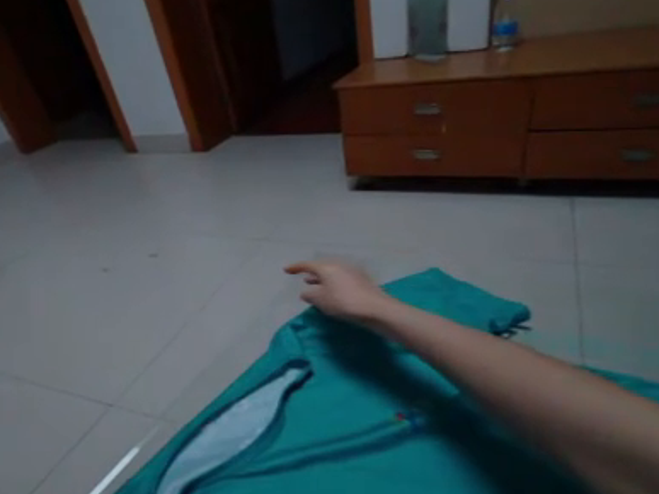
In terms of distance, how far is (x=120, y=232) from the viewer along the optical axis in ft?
5.993

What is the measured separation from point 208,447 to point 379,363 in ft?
0.635

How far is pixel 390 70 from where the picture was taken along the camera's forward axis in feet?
6.374

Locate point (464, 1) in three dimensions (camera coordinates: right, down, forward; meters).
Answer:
(0.391, -0.991, 1.716)

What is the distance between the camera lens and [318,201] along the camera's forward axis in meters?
1.859

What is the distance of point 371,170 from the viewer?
182.6 cm

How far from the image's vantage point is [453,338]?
0.386 m

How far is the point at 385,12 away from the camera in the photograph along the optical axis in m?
1.800

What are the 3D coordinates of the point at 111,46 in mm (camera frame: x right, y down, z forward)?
(-961, -1183, 2183)

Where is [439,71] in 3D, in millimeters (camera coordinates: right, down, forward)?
(333, -748, 1798)

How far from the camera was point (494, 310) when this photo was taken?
1.989 ft

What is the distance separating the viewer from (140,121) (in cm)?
247.9

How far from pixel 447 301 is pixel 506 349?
260mm

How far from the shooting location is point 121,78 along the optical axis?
2.310 m
